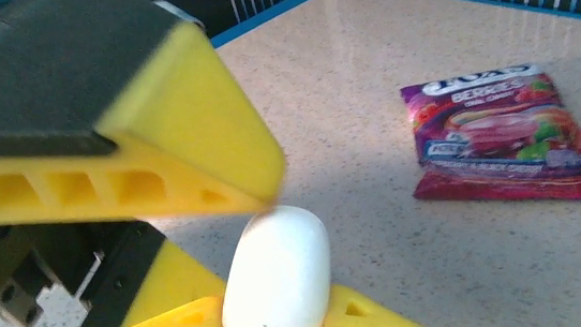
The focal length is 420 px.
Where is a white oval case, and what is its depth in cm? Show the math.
Position in the image: (274, 286)
Endpoints: (223, 305), (324, 317)
Apparent size = √((324 - 223)² + (317 - 305)²) = 102 px
True size ≈ 1.9 cm
Distance = focal length × true size / apparent size = 420 × 1.9 / 102 = 7.8 cm
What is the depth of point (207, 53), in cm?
8.6
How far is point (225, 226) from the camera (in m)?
0.366
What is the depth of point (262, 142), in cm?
8.8
